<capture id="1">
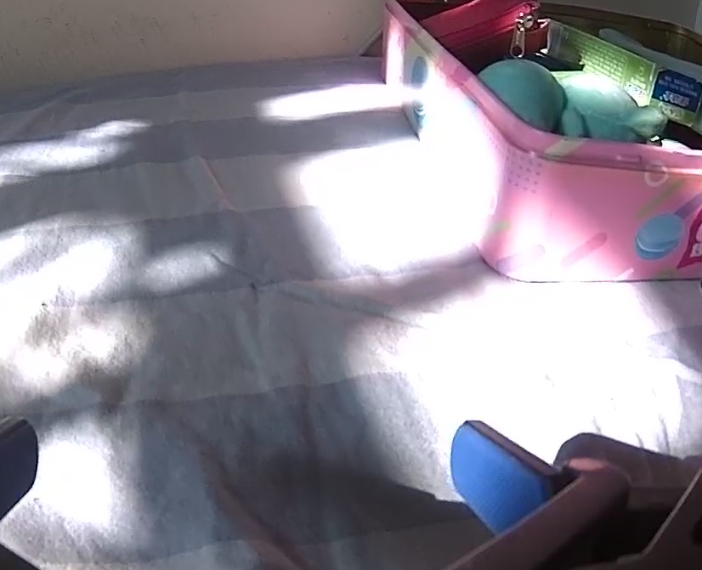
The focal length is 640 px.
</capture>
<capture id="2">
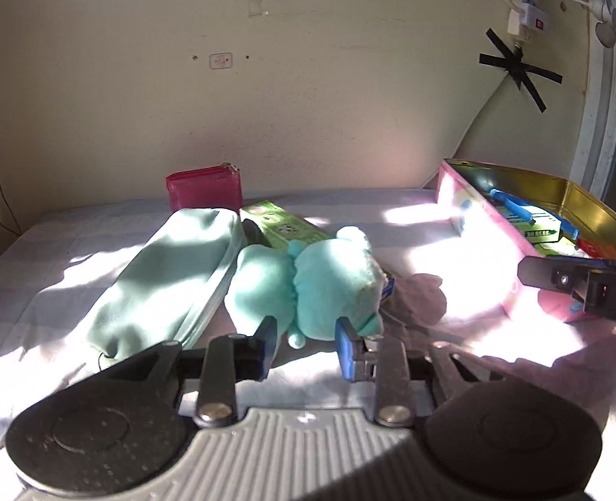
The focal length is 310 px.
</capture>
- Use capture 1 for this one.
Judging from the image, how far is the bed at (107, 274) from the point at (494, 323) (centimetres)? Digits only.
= 17.0
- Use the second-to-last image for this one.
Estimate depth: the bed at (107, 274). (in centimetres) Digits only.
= 26.9
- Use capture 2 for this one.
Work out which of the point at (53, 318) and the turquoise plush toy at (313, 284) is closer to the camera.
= turquoise plush toy at (313, 284)
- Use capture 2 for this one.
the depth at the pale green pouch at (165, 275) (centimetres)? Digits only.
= 26.1
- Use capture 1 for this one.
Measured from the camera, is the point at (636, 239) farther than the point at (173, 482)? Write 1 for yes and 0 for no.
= 1
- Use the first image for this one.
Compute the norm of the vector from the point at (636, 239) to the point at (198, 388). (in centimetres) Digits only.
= 20.5
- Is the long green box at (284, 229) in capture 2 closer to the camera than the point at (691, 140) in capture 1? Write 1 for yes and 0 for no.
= 1
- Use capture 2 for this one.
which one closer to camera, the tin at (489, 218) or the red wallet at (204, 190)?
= tin
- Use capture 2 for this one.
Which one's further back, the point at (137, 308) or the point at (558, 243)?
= point at (558, 243)
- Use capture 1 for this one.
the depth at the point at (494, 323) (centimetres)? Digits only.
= 26.2
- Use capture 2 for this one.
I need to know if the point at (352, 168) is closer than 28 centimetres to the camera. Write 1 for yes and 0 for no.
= 0
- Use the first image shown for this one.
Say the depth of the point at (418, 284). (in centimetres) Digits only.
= 28.0
